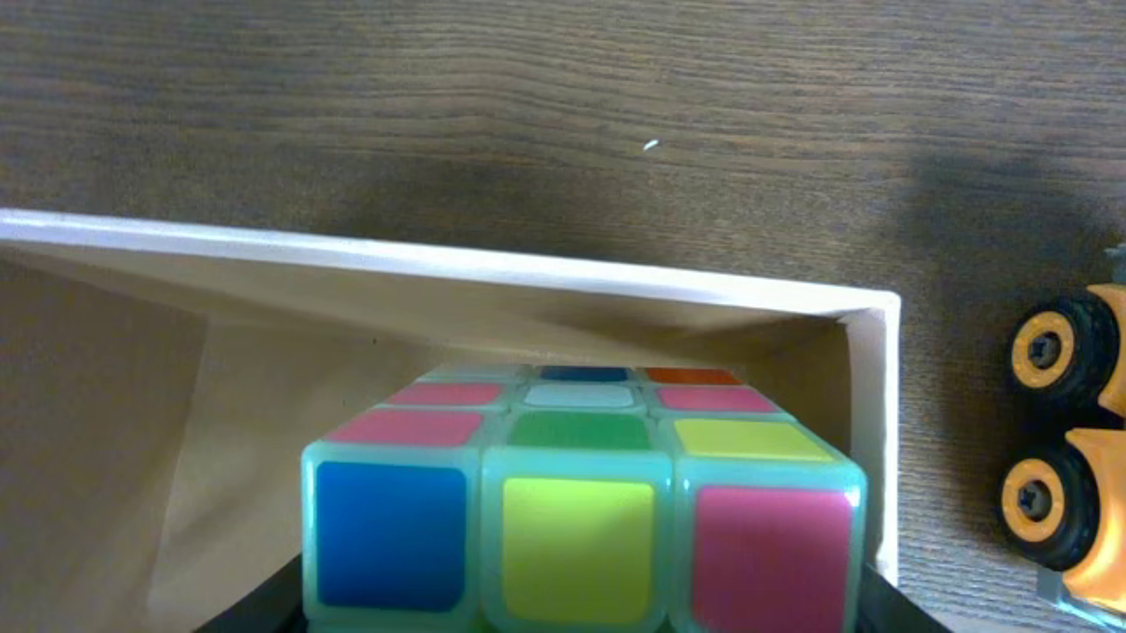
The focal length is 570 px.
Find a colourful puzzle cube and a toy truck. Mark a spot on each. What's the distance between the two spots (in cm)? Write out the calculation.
Colourful puzzle cube: pixel (389, 473), depth ≈ 5.7 cm
Toy truck: pixel (1061, 507), depth ≈ 14.8 cm
Offset across the image ≈ 15.3 cm
Depth offset = 14.8 - 5.7 = 9.1 cm
Total distance = √(offset across the image² + depth offset²) = √(15.3² + 9.1²) = 17.8 cm
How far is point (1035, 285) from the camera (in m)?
0.18
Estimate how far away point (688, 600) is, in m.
0.06
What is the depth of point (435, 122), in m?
0.21
